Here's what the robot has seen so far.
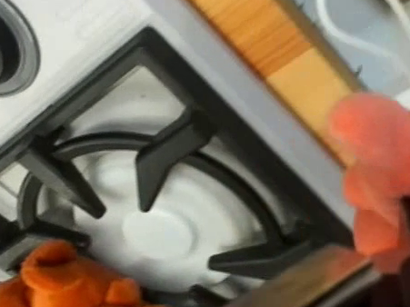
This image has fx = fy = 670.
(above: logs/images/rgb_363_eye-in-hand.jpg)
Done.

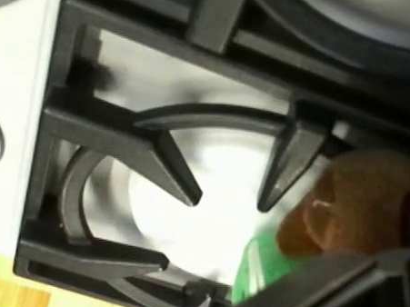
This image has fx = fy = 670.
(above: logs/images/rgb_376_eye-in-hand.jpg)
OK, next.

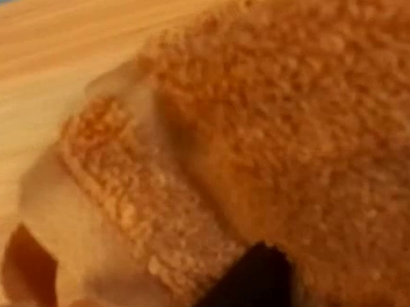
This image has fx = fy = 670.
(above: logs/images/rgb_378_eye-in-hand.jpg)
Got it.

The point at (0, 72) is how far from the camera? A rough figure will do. 16 cm.
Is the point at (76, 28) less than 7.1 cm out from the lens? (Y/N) N.
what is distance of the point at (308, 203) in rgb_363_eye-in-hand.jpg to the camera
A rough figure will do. 26 cm.
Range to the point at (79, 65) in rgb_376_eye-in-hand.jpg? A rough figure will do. 19 cm.
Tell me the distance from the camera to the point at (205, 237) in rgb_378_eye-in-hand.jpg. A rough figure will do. 14 cm.
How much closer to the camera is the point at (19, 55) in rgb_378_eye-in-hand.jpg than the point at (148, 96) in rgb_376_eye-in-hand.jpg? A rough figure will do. 3 cm.
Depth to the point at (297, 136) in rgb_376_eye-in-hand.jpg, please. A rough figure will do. 17 cm.
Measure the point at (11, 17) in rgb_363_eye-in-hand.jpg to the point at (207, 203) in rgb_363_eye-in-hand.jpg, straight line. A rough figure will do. 10 cm.
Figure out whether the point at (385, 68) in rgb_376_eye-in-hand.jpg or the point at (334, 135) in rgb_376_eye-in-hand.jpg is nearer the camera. The point at (385, 68) in rgb_376_eye-in-hand.jpg.
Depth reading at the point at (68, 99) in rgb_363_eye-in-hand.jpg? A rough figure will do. 26 cm.
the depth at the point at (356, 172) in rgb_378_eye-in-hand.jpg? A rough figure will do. 12 cm.
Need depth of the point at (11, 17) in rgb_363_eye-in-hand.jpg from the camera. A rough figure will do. 25 cm.
